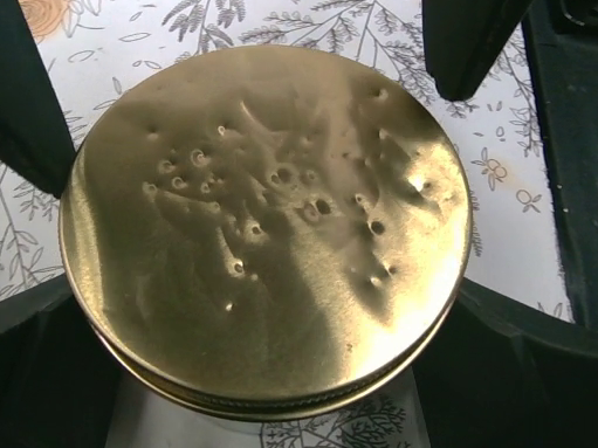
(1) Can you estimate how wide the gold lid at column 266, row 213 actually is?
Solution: In reality, the gold lid at column 266, row 213 is 0.077 m wide.
